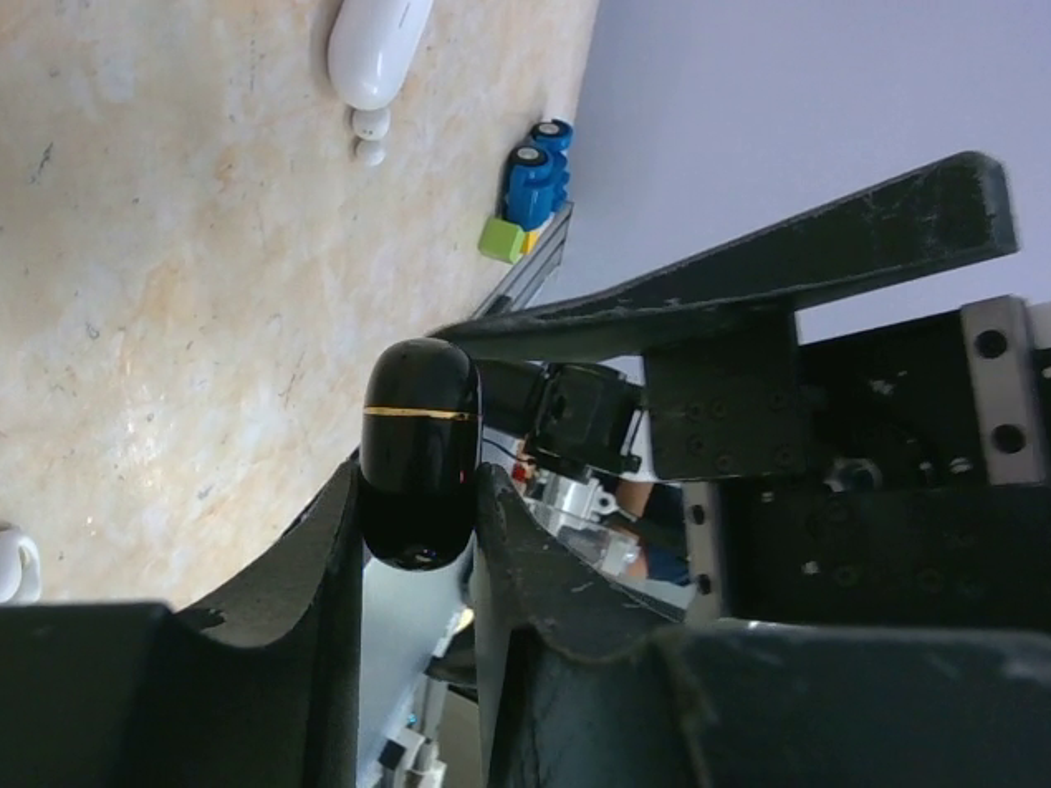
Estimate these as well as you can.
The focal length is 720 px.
**Question:** Actual length of the blue toy at 535,184, please. [cm]
**Answer:** 8.7 centimeters

